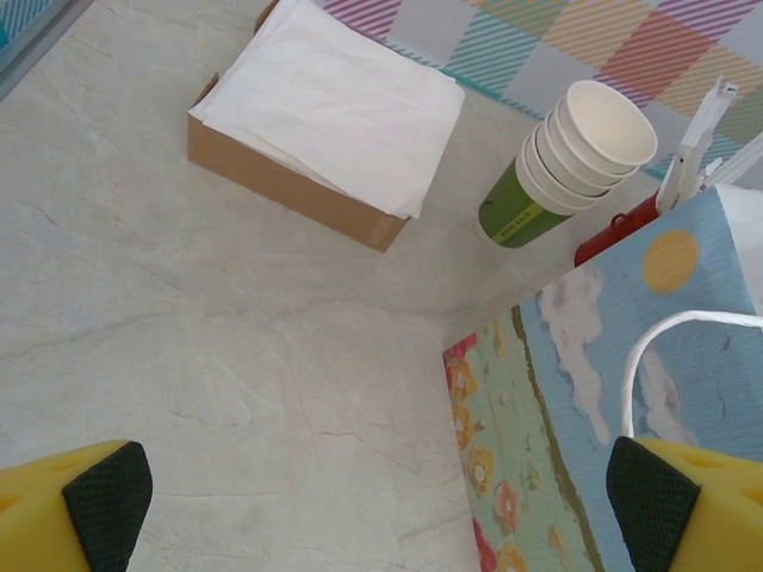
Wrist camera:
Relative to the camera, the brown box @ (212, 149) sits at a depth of 407 mm.
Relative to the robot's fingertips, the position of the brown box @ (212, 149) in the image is higher.
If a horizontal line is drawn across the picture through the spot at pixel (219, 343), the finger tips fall below it.
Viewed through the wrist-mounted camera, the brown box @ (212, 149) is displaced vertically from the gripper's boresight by 2 mm up.
